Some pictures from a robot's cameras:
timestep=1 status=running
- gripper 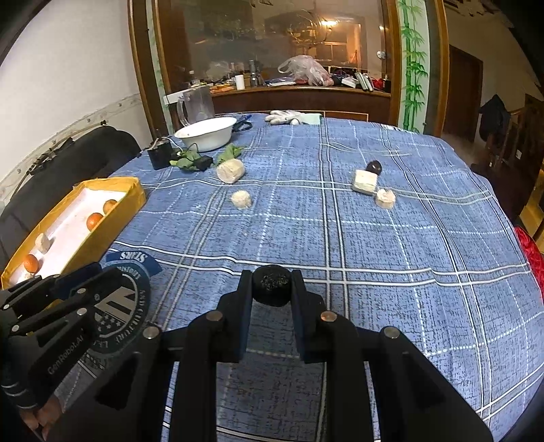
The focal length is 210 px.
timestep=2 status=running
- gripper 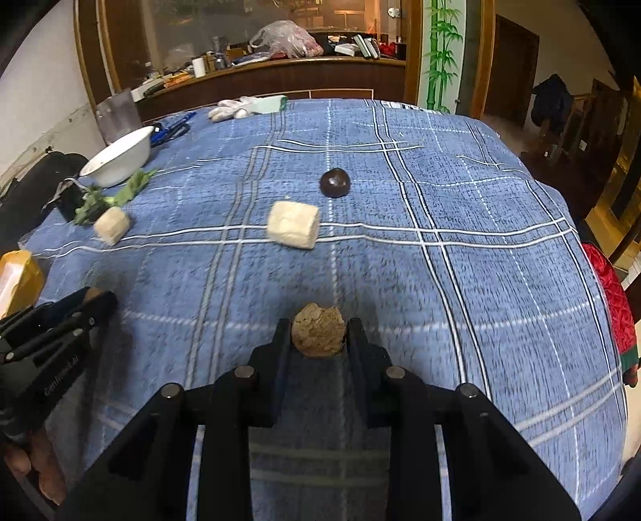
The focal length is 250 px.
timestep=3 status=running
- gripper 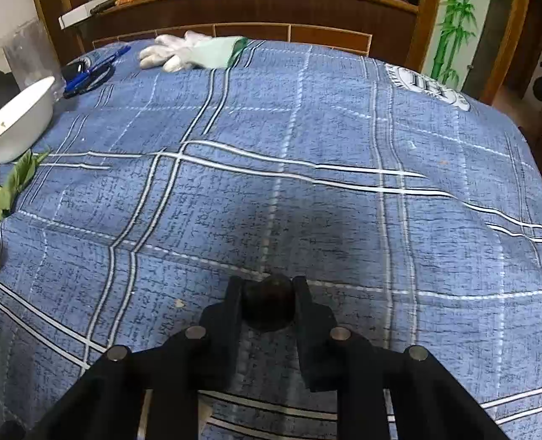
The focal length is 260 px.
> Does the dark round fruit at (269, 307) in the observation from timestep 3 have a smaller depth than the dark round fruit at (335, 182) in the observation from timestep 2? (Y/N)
Y.
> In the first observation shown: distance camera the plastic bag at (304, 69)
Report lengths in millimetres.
691 millimeters.
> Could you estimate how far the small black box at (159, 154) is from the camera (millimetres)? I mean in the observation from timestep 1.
360 millimeters.
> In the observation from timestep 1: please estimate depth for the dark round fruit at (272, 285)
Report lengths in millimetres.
101 millimeters.
